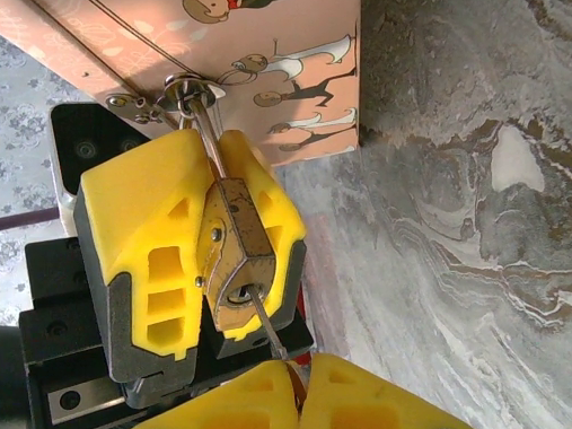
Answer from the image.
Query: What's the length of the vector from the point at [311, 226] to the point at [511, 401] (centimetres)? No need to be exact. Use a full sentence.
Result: The actual distance between the point at [311, 226] and the point at [511, 401] is close to 33 centimeters.
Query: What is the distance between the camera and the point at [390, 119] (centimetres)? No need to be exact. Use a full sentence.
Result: The estimated depth of the point at [390, 119] from the camera is 19 centimeters.
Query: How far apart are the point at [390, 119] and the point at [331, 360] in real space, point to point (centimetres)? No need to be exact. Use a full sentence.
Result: The estimated distance from the point at [331, 360] to the point at [390, 119] is 13 centimeters.
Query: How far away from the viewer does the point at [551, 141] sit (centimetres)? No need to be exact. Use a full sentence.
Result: The camera sees the point at [551, 141] at a depth of 10 centimeters.
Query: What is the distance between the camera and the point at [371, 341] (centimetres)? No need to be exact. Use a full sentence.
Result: Measured from the camera, the point at [371, 341] is 28 centimeters away.
